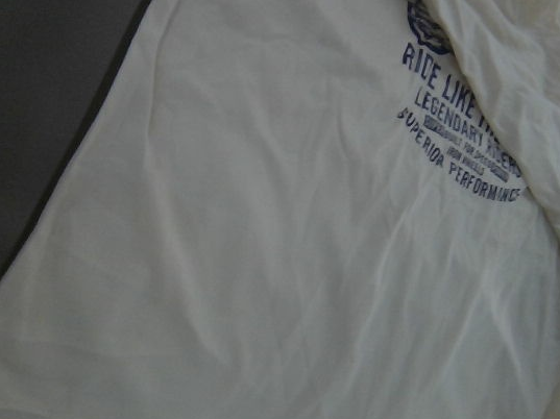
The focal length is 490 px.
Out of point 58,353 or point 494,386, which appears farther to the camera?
point 494,386

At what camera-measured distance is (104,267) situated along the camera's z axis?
0.676ft

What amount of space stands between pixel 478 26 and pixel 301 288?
0.201m

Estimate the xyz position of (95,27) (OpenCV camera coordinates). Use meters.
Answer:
(-0.076, -0.075, 0.200)

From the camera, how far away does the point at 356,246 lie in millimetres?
275

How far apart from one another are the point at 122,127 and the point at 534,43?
30.4 cm

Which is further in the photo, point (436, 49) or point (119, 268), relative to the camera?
point (436, 49)

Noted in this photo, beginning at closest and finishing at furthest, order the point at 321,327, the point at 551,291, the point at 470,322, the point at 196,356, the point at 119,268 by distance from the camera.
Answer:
the point at 119,268, the point at 196,356, the point at 321,327, the point at 470,322, the point at 551,291

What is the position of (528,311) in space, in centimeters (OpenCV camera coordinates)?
(18.8, 7.7, 36.8)

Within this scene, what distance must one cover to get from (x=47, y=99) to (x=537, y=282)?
0.355 metres

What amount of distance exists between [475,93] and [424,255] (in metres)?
0.112

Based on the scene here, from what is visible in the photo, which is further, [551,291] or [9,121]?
[551,291]

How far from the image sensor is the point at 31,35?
0.616 feet

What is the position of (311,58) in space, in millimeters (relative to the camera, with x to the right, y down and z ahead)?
(16, -79, 253)

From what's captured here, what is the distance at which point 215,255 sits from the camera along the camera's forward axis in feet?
0.762

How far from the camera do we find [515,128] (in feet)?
1.092

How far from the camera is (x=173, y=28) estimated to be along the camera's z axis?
8.45 inches

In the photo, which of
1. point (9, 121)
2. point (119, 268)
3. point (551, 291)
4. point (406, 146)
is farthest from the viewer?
point (551, 291)

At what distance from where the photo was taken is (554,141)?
35.8 centimetres

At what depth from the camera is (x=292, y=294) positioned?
0.255 meters

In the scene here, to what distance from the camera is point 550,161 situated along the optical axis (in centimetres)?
35.2

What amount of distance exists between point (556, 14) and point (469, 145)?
0.132 meters

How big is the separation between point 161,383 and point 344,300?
107 mm
